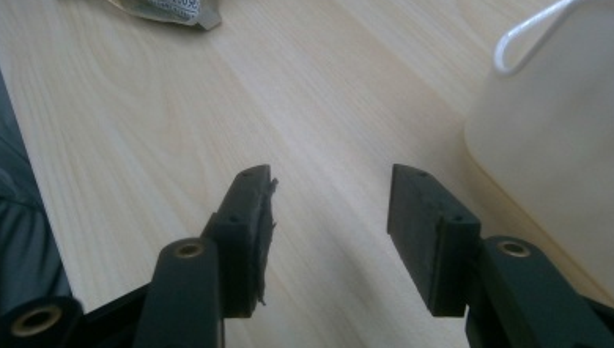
[request] Estimate how far from the lens point (x=347, y=90) is.
[reply] Close to 0.180 metres.
[request] need distance point (x=347, y=90) to point (x=334, y=185)
[reply] roughly 0.055 metres
[request] Estimate the distance from the camera to point (x=584, y=293).
[reply] I'd estimate 0.131 metres.
[request] Out of point (x=11, y=88) and point (x=436, y=203), which one is the farther away?
[reply] Point (x=11, y=88) is the farther one.
[request] How far away from the viewer does point (x=391, y=277) sit?
[reply] 0.137 metres or so.
